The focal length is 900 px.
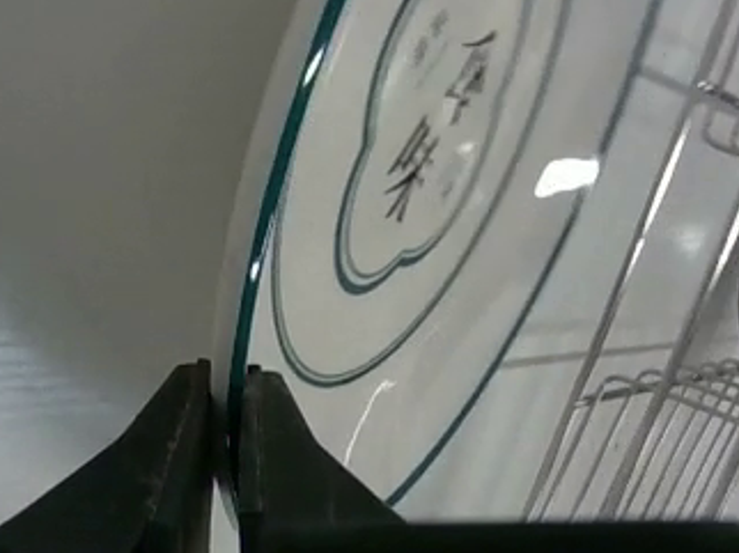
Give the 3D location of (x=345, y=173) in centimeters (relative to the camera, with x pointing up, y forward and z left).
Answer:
(2.3, 19.9, 0.6)

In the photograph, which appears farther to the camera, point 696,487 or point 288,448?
point 696,487

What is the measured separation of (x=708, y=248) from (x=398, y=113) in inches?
10.31

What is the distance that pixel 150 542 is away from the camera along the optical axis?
2.96 inches

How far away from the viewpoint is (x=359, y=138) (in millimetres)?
199

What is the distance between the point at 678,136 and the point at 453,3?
0.558 feet

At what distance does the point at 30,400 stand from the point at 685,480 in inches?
18.37

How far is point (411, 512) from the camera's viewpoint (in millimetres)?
304

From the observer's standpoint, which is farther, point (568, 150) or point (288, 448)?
point (568, 150)

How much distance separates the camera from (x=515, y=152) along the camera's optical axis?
0.845ft

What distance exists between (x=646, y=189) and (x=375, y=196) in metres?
0.168

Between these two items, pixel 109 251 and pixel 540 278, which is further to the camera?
pixel 540 278

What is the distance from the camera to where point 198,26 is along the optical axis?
0.161 metres

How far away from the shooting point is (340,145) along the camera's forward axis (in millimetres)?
194

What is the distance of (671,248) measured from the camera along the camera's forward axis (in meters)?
0.389

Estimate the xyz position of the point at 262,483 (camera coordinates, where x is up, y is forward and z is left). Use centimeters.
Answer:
(-2.1, 9.3, 1.1)

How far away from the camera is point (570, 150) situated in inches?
11.23
